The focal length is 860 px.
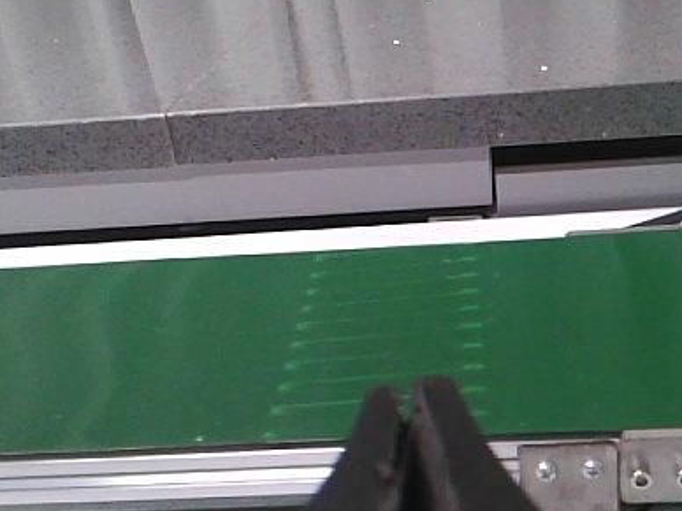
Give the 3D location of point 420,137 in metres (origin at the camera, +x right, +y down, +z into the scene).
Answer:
(0.054, -0.079, 0.575)

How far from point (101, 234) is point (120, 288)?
23.2 centimetres

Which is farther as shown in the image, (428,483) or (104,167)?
(104,167)

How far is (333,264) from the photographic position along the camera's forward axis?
0.423m

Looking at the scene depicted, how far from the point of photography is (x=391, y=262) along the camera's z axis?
0.417 meters

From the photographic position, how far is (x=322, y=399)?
33.0 cm

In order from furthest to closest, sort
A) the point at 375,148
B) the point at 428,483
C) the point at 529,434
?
the point at 375,148, the point at 529,434, the point at 428,483

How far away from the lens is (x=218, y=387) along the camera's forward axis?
34.7 cm

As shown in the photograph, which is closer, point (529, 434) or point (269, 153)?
point (529, 434)

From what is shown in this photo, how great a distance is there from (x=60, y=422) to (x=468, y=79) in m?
0.363

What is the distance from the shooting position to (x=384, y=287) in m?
0.397

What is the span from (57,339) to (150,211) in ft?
0.813

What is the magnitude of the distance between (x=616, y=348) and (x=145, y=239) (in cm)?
40.7

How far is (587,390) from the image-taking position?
1.012 feet

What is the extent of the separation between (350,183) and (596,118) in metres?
0.174

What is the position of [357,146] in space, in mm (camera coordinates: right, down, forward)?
(11, -74, 583)

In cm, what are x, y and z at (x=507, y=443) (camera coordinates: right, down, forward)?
(5.7, 6.4, 29.3)

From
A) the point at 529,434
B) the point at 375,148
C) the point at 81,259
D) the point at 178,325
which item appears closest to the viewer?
the point at 529,434

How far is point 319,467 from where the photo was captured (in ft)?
1.016

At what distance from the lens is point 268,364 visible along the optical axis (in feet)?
1.167

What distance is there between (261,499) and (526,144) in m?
0.333

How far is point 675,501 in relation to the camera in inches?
11.30

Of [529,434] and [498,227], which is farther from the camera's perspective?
[498,227]
